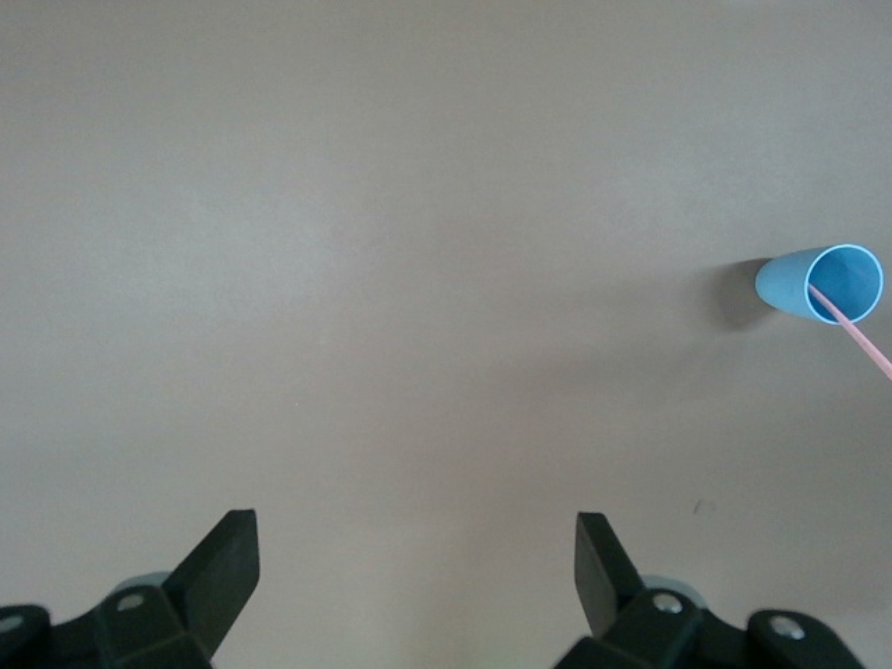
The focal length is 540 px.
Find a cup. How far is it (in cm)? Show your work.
Position in the image: (823, 282)
Edge pixels: (814, 248), (825, 322)
Apparent size = √((825 − 814)² + (322 − 248)²) = 75 px
True size ≈ 7.5 cm
Depth = focal length × true size / apparent size = 540 × 7.5 / 75 = 54.0 cm
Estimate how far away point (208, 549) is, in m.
0.13
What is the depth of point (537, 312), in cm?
61.5
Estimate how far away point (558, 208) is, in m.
0.60
